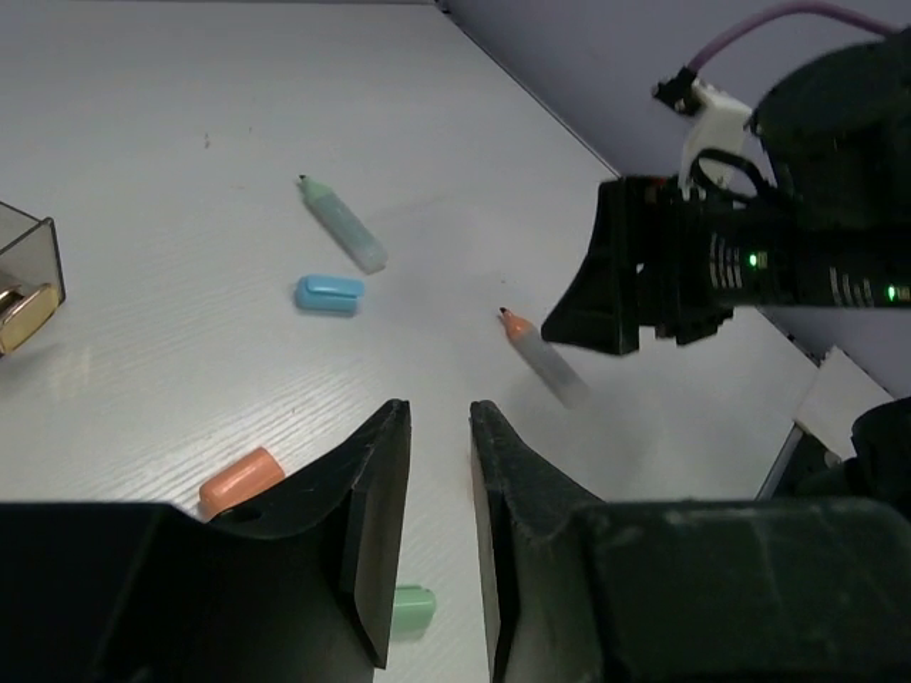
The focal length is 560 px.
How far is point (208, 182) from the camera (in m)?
0.419
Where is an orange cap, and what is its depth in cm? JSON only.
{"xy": [254, 473], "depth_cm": 29.4}
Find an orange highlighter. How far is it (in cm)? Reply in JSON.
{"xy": [523, 335], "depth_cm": 45.6}
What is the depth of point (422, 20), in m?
0.737
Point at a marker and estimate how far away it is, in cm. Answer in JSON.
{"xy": [339, 221], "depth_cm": 43.8}
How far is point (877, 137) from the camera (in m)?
0.204
